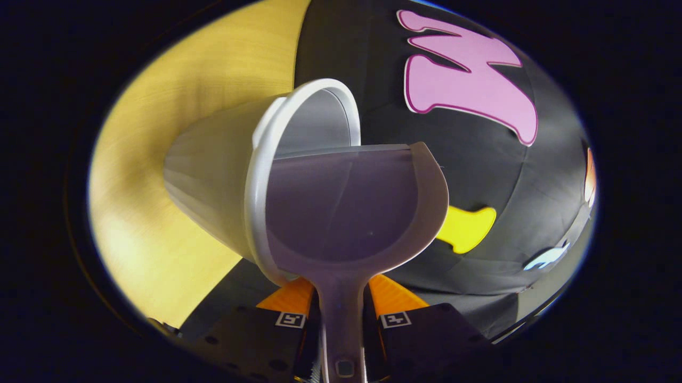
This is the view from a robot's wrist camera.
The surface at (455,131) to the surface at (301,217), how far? 15.1 in.
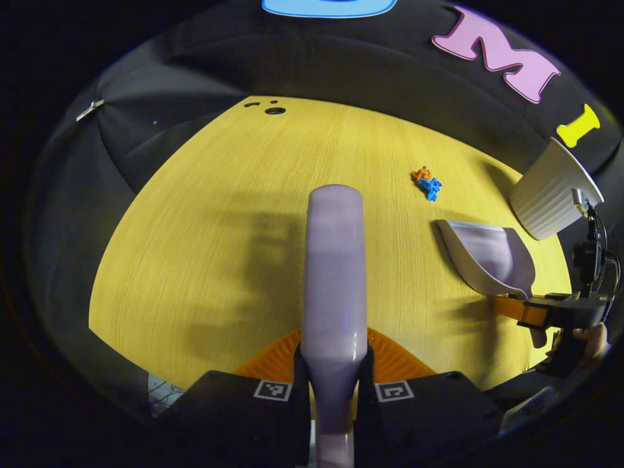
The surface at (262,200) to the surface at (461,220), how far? 13.5 in.
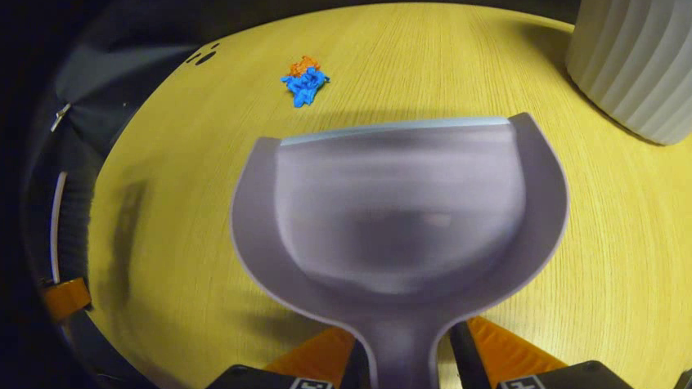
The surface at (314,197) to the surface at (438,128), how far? 3.9 in.
